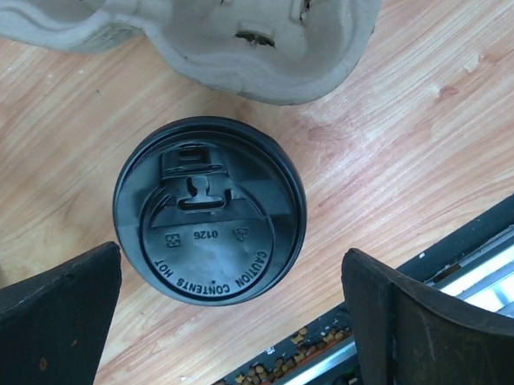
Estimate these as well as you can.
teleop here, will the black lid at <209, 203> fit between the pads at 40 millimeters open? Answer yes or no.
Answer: No
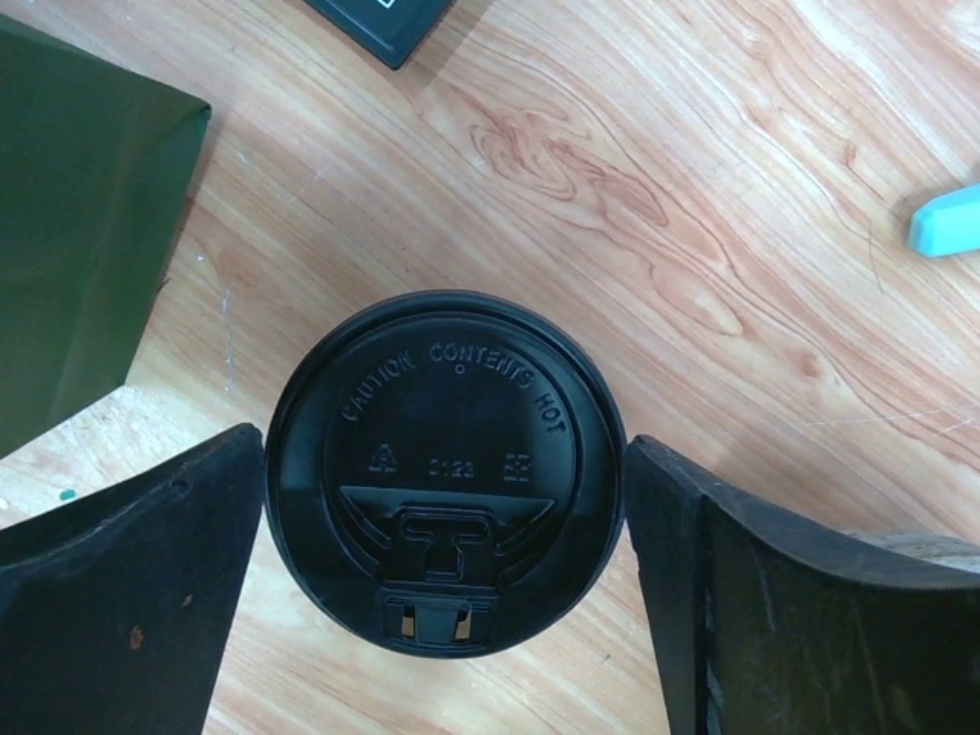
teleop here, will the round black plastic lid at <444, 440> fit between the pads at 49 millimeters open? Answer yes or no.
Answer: No
